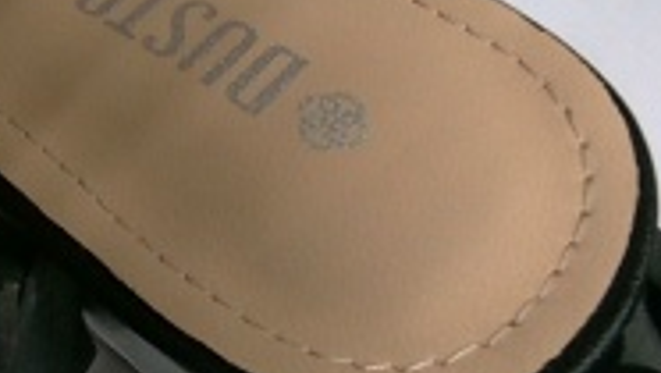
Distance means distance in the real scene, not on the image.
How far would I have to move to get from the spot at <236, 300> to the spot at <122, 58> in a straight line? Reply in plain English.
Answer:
They're about 1.3 inches apart.
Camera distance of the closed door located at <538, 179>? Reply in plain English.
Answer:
I'd need a view that shows the closed door, and this one doesn't.
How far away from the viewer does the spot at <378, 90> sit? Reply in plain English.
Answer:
Somewhere near 3.3 inches.
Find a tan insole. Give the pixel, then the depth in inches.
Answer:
<275, 179>, 3.1 inches
